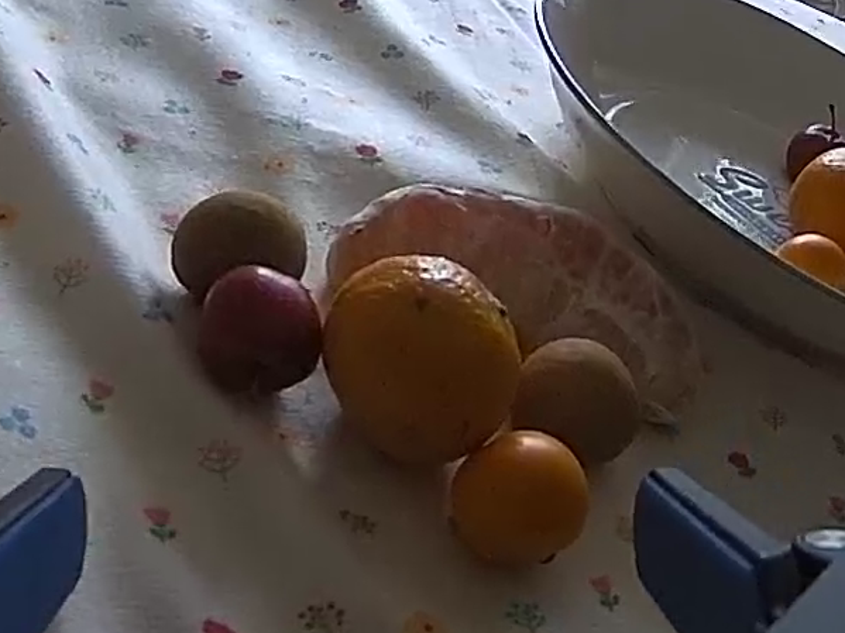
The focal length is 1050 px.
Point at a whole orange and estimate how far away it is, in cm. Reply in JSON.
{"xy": [421, 354], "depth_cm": 19.0}
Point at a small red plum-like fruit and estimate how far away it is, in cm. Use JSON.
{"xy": [258, 329], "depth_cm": 19.7}
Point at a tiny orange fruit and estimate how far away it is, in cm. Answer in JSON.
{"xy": [519, 498], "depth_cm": 18.4}
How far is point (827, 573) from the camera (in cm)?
9.0
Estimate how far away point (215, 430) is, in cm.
19.5
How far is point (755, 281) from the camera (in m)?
0.255
